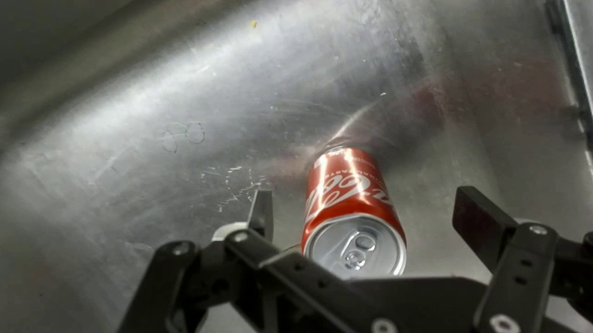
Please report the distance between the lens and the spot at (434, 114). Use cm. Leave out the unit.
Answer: 25.1
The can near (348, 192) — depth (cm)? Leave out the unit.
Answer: 19.3
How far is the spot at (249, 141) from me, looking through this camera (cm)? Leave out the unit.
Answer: 26.9
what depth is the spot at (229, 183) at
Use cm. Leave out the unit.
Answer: 28.2
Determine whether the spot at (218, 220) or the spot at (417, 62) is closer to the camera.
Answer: spot at (417, 62)
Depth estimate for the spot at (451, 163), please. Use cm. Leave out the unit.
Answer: 26.3
